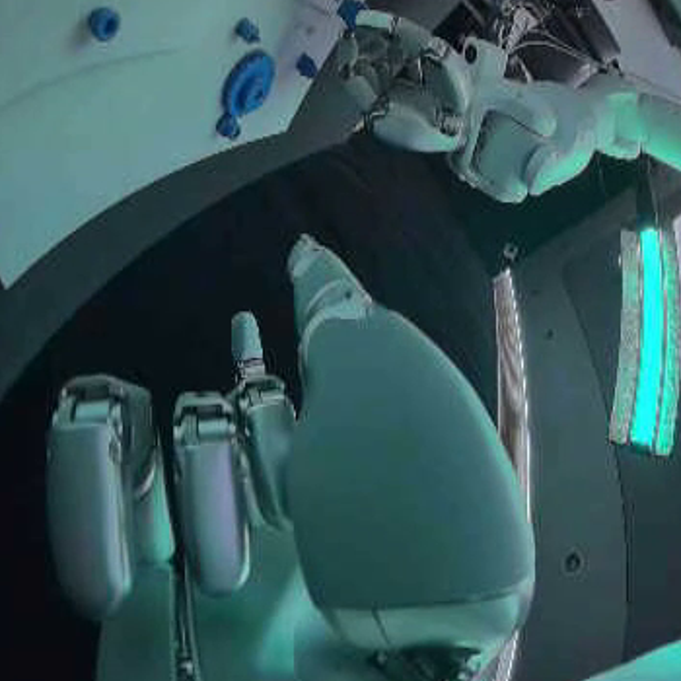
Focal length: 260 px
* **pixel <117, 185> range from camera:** 6 inches
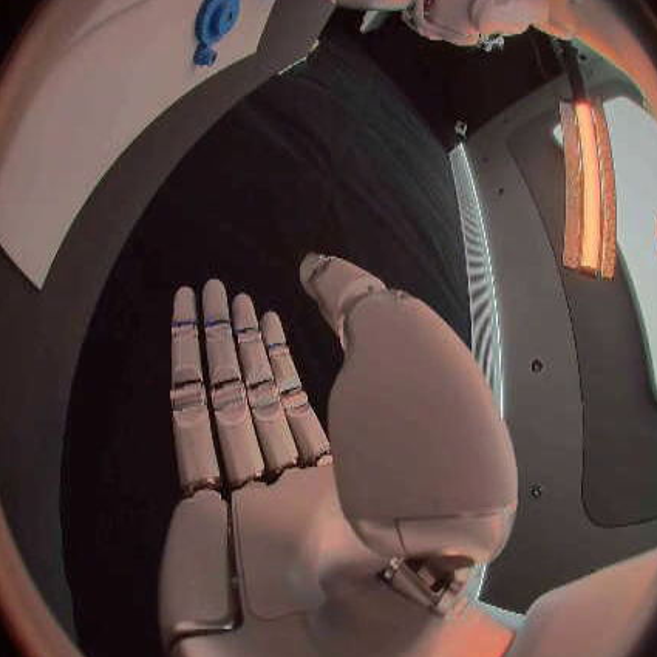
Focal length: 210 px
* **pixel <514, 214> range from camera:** 46 inches
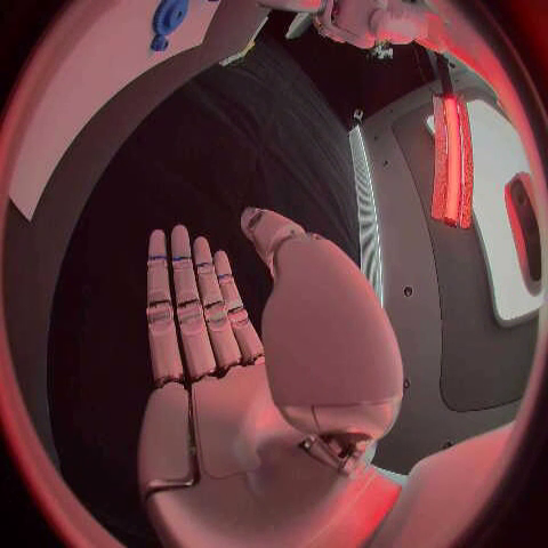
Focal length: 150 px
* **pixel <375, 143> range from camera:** 58 inches
